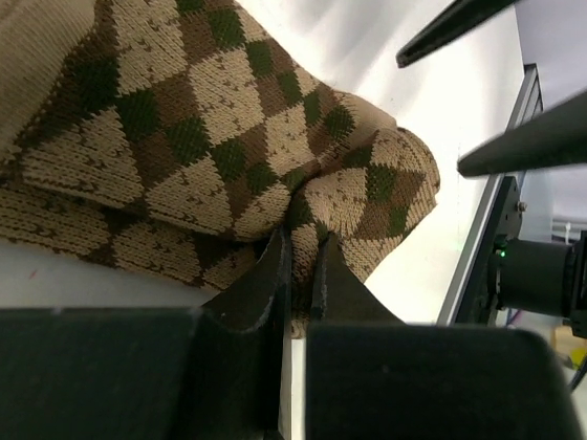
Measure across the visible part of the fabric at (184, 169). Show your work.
Physical span ~ 8.8 cm
Opposite edges: (150, 273), (239, 6)
Span in pixels = sqrt((239 - 150)**2 + (273 - 6)**2) = 281 px
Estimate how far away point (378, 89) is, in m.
0.22
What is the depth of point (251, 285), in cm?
9.2
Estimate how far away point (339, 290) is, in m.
0.09
